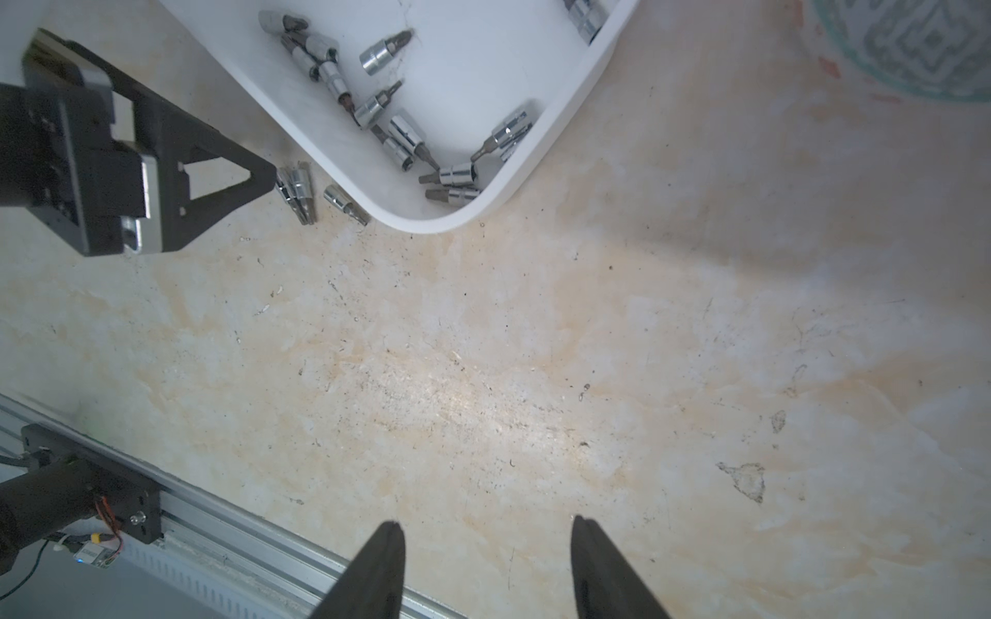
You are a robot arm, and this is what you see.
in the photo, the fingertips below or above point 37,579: above
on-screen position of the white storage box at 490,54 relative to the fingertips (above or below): above
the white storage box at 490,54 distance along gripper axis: 17.8 centimeters
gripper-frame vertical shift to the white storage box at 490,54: up: 12.9 centimeters
